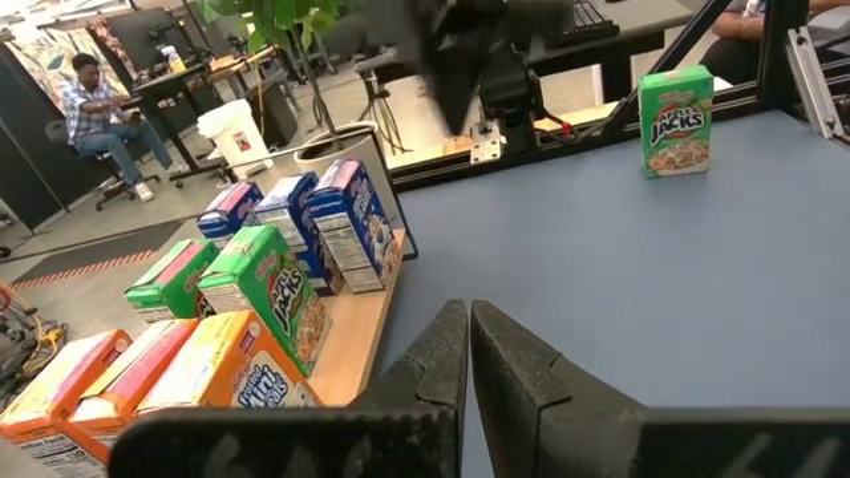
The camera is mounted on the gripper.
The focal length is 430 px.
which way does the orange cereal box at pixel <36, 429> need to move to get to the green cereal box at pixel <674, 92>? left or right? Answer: right
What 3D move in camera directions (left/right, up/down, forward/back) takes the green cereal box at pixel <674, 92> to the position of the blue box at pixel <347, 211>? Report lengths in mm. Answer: left by 357 / down by 144 / back by 87
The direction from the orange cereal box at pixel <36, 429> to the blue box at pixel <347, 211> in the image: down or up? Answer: up
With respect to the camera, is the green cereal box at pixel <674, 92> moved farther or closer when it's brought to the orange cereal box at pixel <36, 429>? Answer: closer
